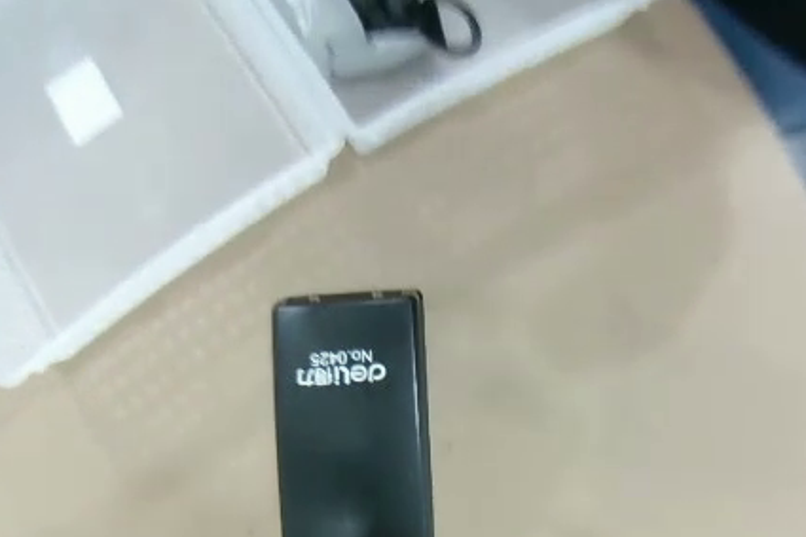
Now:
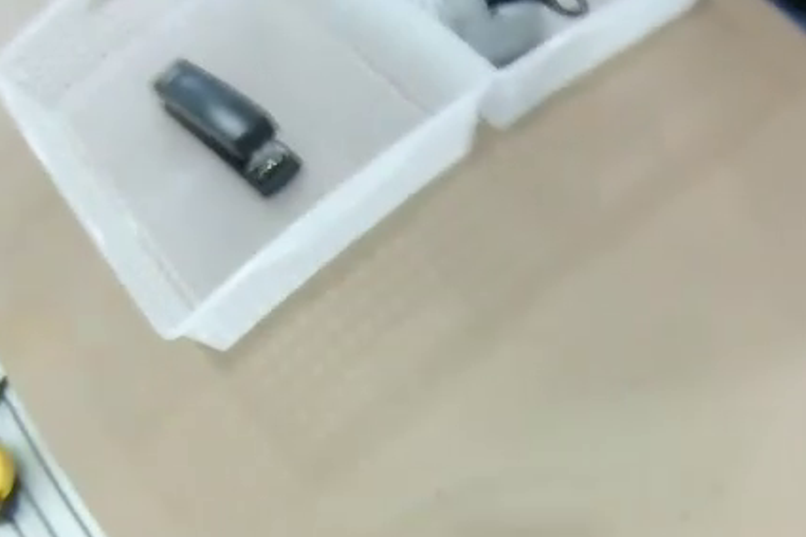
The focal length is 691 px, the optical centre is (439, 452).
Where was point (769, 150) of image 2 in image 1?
[651, 212]
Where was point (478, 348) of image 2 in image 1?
hidden
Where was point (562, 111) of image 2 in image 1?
[437, 136]
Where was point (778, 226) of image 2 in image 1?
[635, 298]
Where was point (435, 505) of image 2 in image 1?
[246, 528]
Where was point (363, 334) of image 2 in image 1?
[194, 358]
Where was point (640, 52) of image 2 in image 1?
[542, 74]
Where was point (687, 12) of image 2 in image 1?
[612, 31]
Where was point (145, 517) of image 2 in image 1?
out of view
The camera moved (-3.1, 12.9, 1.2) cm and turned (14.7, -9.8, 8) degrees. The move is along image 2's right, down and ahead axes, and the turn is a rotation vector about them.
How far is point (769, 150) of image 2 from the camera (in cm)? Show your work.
Match in image 1: (651, 212)
Lens distortion: too large to triangulate
Depth ≈ 38.6 cm
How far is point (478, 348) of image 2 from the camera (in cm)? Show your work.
Match in image 1: hidden, so can't triangulate
Depth ≈ 38.3 cm
